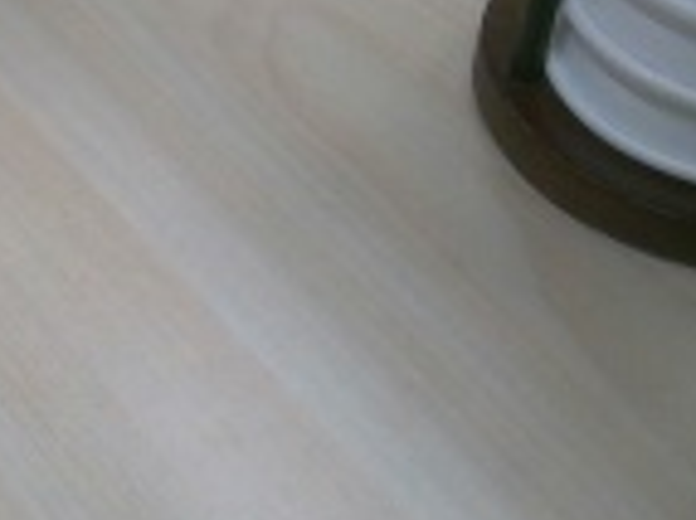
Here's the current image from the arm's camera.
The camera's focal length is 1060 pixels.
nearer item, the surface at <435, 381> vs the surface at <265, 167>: The surface at <435, 381>.
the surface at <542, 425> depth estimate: 19.0 cm.
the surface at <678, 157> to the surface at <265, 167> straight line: 8.1 cm.
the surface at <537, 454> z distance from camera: 18.6 cm.
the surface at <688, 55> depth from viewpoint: 20.1 cm.
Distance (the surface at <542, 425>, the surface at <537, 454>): 0.6 cm.
